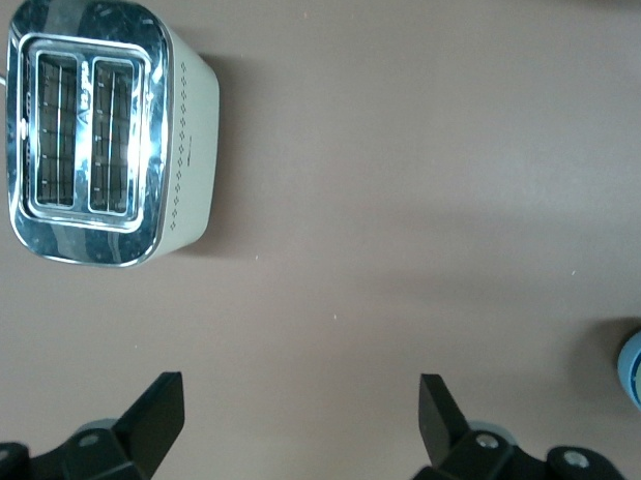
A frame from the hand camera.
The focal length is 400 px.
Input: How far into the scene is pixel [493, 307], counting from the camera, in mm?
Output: 565
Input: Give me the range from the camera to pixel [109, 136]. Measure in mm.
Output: 406
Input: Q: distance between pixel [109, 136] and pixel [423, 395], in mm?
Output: 395
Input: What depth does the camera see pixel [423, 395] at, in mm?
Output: 150
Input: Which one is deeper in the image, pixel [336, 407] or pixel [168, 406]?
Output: pixel [336, 407]
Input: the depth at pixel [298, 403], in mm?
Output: 598
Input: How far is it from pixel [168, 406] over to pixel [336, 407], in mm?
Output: 502
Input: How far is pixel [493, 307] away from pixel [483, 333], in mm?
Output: 41
